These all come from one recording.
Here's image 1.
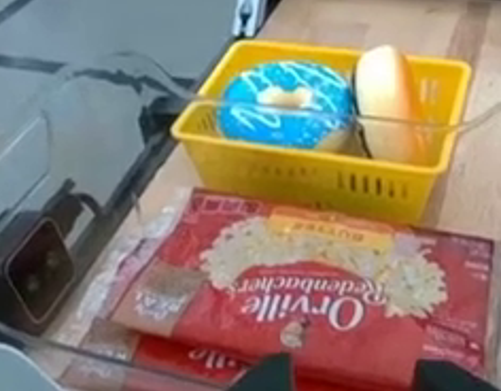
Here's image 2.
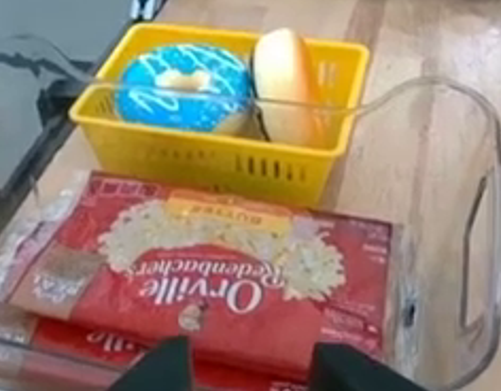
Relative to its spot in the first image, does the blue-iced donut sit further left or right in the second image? Left.
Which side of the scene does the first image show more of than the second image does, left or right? Left.
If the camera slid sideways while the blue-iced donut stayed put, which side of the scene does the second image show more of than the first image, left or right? Right.
